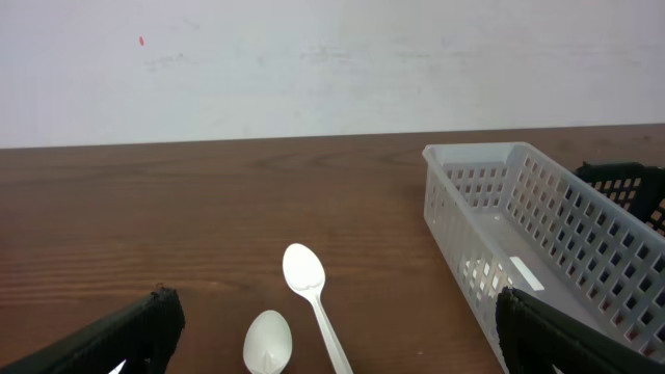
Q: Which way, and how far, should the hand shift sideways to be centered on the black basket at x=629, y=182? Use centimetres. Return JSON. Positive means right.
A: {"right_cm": 32.4}
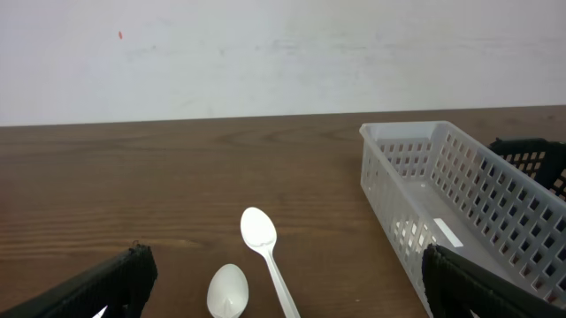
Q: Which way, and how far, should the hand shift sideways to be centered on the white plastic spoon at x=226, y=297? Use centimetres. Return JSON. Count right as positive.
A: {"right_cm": -5.2}
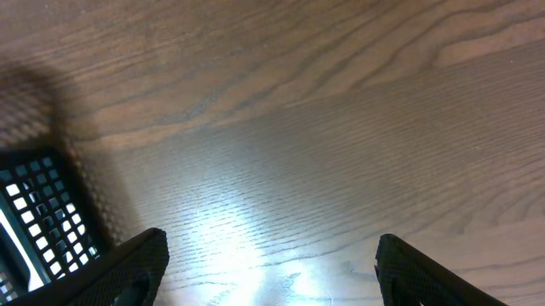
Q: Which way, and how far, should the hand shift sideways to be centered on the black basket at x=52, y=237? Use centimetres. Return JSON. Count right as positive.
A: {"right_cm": -18.9}
